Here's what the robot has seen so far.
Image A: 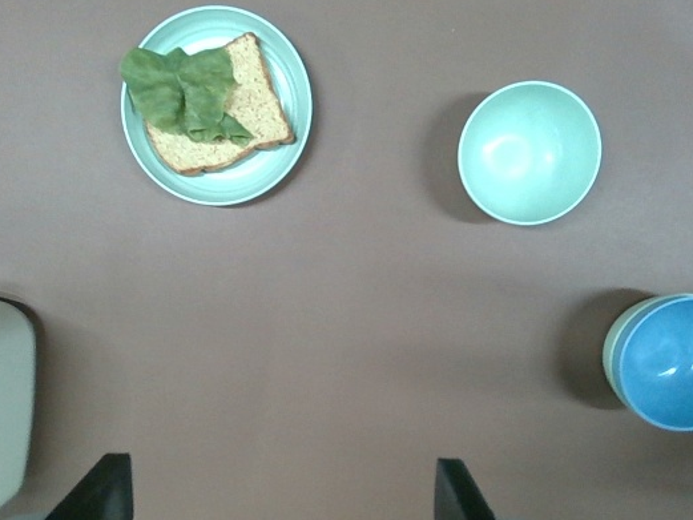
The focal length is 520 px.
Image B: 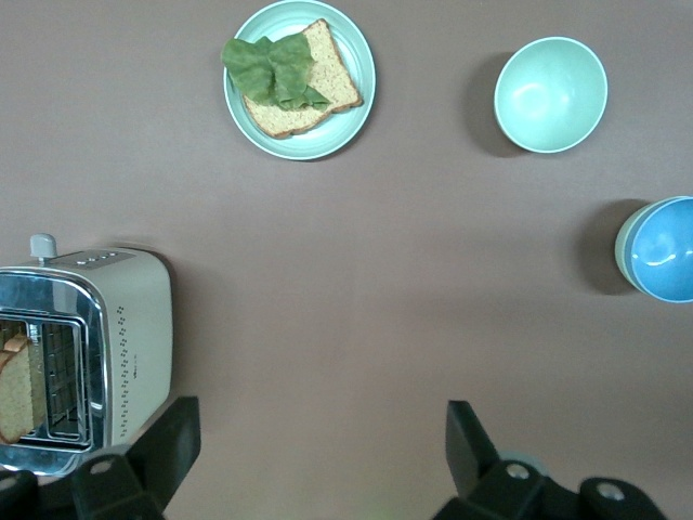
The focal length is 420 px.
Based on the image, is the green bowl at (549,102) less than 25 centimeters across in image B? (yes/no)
Yes.
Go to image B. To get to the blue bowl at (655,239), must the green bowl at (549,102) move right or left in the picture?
Right.
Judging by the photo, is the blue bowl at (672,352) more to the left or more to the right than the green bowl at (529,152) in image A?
Right.
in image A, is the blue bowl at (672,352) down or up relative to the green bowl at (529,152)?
Down.
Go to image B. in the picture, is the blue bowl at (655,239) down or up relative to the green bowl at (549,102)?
Down.
